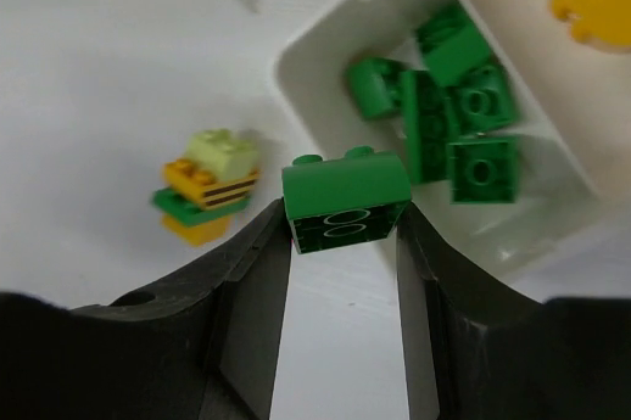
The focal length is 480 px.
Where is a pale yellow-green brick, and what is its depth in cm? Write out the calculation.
Pixel: (221, 154)
Edge pixels: (190, 139), (251, 169)
Size in the image = sqrt((251 - 190)^2 + (169 - 139)^2) = 68 px
Physical size ≈ 4.3 cm
Distance from the camera = focal length * physical size / size in the image = 480 * 4.3 / 68 = 30.4 cm
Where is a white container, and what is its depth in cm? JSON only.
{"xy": [626, 129], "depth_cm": 25.0}
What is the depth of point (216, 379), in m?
0.073
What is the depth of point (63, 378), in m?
0.042
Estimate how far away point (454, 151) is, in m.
0.242
